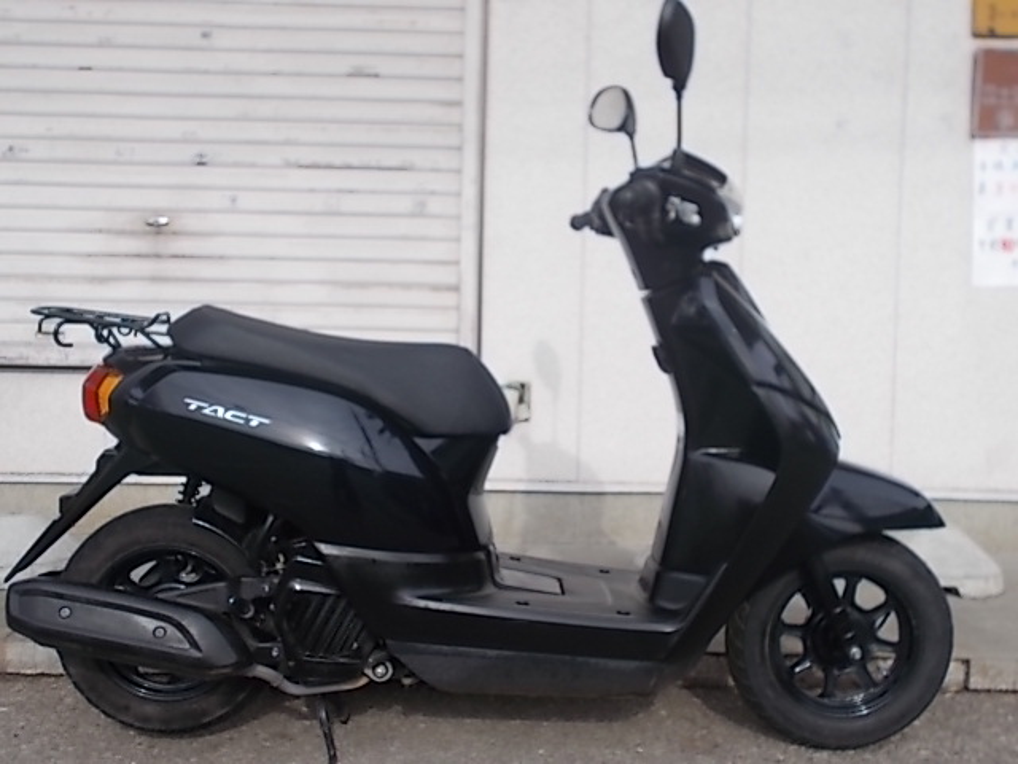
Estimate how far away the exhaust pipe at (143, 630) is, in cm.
188.1
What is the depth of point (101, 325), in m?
1.922
